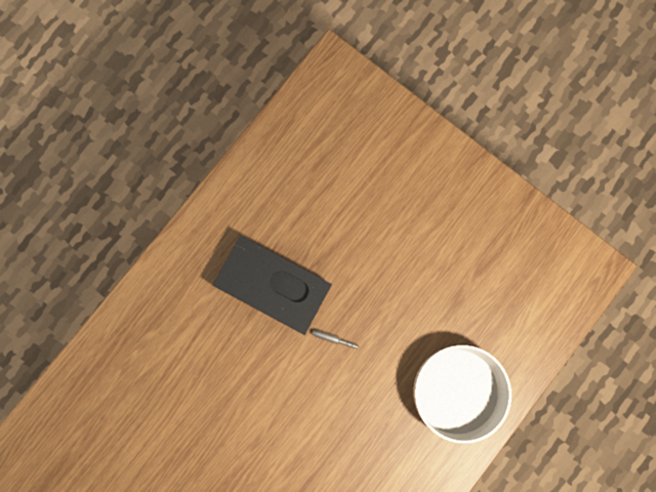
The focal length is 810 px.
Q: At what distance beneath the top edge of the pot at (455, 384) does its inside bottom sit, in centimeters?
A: 5.3
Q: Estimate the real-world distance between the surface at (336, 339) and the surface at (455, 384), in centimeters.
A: 18.3
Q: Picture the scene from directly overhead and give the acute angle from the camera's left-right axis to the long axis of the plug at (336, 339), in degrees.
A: 18
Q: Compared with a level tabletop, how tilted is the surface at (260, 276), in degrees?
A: 0
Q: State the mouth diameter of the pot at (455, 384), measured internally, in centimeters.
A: 12.7
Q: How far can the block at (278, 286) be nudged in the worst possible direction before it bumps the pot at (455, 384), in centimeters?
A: 16.5
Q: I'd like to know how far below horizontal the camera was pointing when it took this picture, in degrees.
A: 83
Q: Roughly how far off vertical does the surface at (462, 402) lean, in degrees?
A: 90
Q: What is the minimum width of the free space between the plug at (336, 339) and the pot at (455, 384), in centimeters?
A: 9.2
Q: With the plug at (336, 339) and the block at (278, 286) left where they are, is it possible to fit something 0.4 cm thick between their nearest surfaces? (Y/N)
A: Y
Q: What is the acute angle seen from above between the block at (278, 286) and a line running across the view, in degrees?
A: 28
